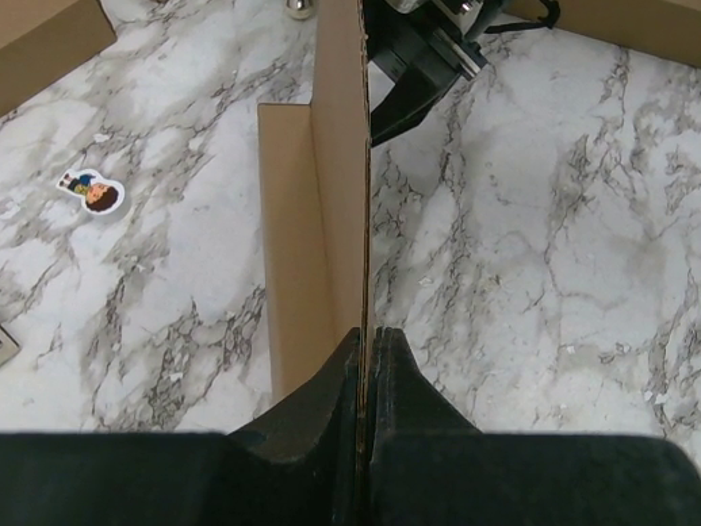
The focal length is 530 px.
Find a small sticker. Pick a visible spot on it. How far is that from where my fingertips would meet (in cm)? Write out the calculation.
Where the fingertips would meet: at (374, 340), depth ≈ 14.9 cm
Small sticker: at (102, 196), depth ≈ 38.7 cm
Forward = object depth - fingertip depth = 38.7 - 14.9 = 23.8 cm
Right of the fingertips ≈ -21.2 cm
Down from the fingertips ≈ -7.6 cm
Total distance = sqrt(forward^2 + right^2 + down^2) = sqrt(23.8^2 + (-21.2)^2 + (-7.6)^2) = 32.8 cm
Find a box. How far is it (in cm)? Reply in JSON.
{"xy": [697, 16], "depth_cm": 46.8}
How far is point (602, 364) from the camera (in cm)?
40.8
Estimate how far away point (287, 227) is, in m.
0.29
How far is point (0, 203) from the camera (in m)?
0.39
